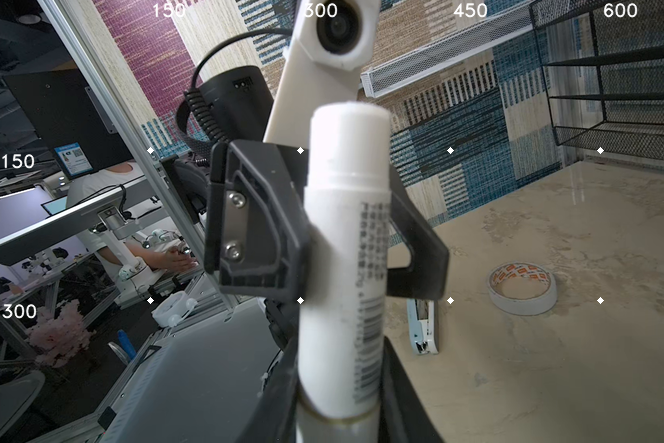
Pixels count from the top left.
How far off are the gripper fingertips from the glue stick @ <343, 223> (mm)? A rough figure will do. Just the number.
57

